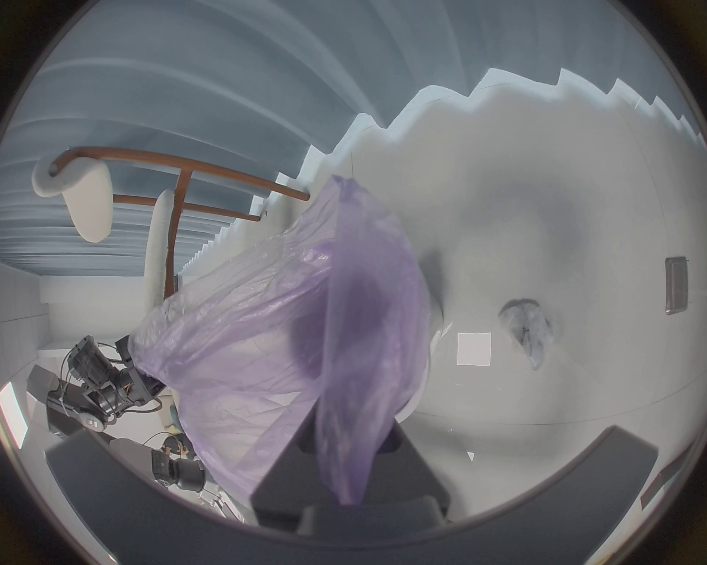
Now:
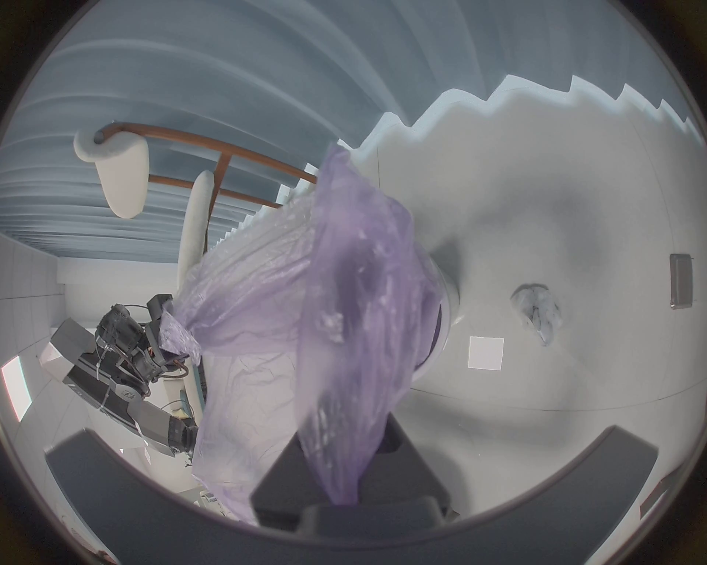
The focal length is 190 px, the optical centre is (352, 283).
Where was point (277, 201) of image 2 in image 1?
[251, 212]
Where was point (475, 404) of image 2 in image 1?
[464, 421]
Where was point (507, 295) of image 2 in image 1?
[494, 311]
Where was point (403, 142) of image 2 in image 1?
[379, 145]
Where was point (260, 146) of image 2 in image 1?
[227, 156]
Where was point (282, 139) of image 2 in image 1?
[248, 148]
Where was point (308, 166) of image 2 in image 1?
[280, 176]
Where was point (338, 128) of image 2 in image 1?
[308, 133]
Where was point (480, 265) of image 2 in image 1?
[464, 279]
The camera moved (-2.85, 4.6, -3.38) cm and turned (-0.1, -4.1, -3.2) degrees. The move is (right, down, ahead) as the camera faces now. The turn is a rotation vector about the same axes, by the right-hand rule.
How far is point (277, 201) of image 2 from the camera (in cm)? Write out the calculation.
In image 1: (251, 212)
Lens distortion: too large to triangulate
Depth by eye ≈ 89.8 cm
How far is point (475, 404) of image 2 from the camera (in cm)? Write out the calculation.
In image 1: (464, 421)
Lens distortion: too large to triangulate
Depth by eye ≈ 35.6 cm
